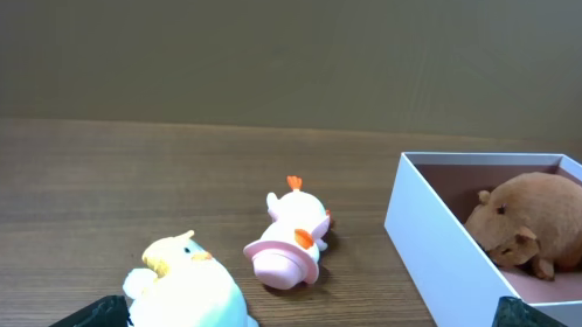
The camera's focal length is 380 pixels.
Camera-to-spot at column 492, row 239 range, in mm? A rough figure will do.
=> 343
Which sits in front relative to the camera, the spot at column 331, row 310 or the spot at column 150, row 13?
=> spot at column 331, row 310
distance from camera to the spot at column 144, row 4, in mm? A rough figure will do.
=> 536
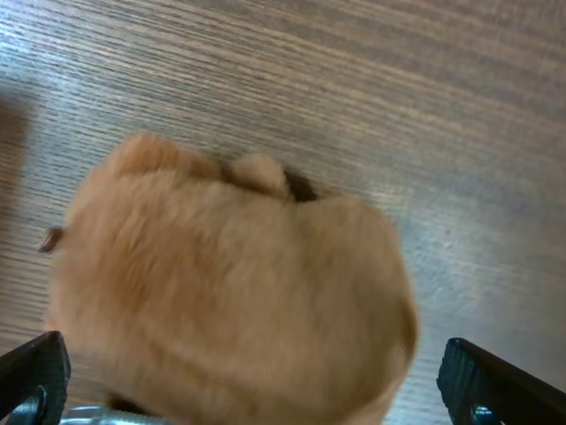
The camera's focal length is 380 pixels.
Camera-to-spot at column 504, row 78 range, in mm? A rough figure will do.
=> 162
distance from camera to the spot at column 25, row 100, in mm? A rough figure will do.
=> 144
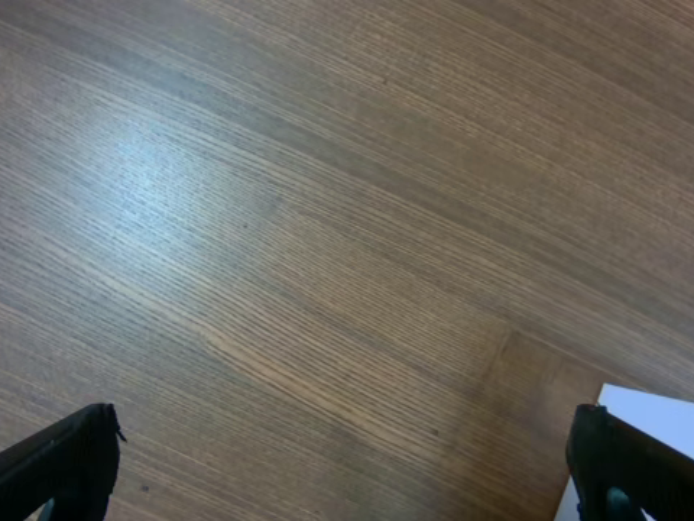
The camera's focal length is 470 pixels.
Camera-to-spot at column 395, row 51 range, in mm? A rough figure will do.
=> 311
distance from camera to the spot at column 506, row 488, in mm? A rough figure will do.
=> 278
